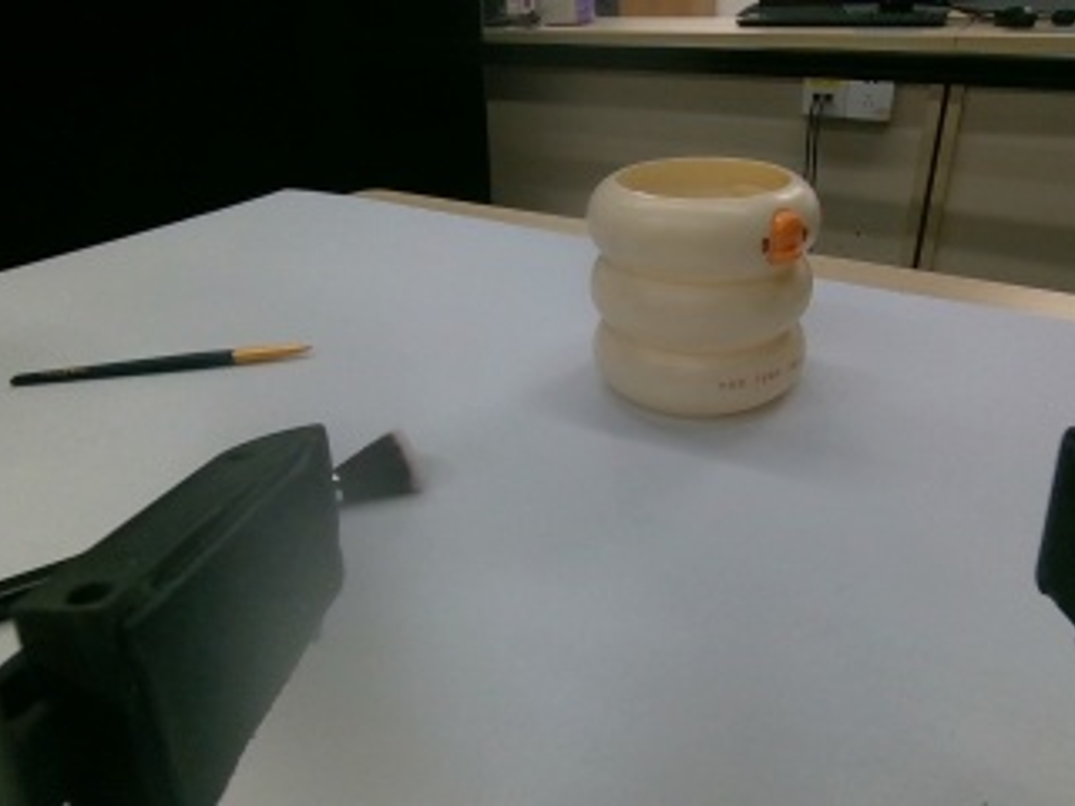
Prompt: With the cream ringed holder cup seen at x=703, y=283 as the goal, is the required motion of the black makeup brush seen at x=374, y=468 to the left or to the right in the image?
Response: right

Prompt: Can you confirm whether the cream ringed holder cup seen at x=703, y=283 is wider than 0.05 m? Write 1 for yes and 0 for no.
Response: 1

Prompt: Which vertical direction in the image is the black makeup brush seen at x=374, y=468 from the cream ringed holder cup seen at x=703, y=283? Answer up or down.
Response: down

